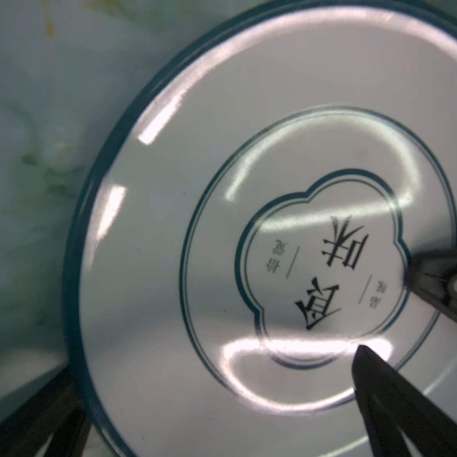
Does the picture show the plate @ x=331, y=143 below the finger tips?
No
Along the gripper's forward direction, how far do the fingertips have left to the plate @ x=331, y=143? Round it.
4 centimetres
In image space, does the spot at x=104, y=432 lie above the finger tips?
No
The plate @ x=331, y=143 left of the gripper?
No
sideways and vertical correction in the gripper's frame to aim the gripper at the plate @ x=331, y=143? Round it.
4 centimetres to the right and 7 centimetres up
